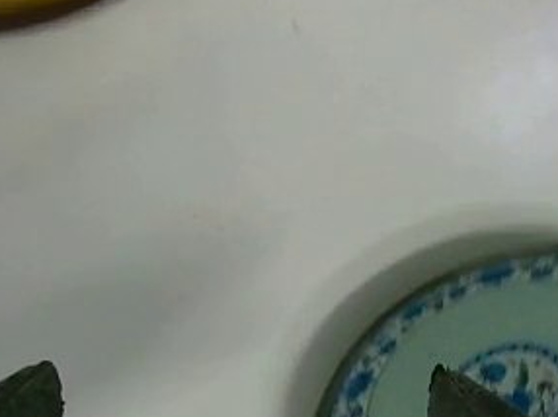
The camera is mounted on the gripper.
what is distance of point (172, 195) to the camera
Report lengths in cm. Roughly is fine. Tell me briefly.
Depth: 23 cm.
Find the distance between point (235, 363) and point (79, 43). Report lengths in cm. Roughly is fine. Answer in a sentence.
It's about 11 cm.
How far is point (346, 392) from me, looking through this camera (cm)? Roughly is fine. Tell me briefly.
Depth: 26 cm.
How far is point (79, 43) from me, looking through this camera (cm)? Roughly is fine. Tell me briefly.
About 21 cm from the camera.
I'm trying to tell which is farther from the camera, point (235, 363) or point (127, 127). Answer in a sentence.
Point (235, 363) lies farther out.
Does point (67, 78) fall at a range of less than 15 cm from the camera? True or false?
False.
